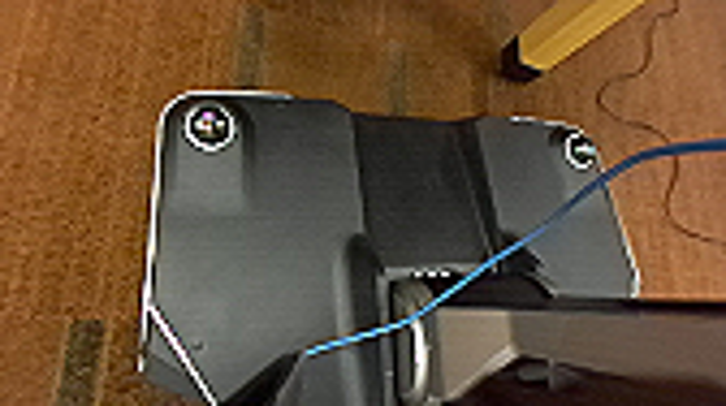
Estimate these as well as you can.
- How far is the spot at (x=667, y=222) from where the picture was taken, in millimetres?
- roughly 1078 mm
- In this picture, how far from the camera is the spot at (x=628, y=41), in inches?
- roughly 46.6 in
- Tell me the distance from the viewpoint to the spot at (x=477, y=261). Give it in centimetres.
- roughly 52.0 cm
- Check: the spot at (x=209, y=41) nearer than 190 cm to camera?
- yes
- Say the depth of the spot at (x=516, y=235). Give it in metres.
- roughly 0.522 m
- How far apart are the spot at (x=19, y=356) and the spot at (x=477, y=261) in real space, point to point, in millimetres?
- roughly 679 mm
